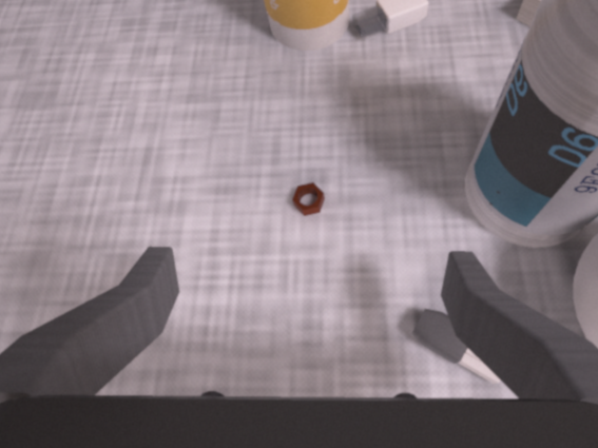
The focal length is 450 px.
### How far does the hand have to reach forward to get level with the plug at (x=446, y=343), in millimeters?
Still 9 mm.

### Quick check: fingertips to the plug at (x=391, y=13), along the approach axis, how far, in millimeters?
146 mm forward.

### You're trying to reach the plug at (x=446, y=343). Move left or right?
The plug at (x=446, y=343)? right.

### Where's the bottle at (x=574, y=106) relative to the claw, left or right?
From what I can see, right.

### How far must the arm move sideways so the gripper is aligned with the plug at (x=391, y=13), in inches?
It comes to 1.6 in to the right.

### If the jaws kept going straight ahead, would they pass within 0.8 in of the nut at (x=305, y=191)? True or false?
True.

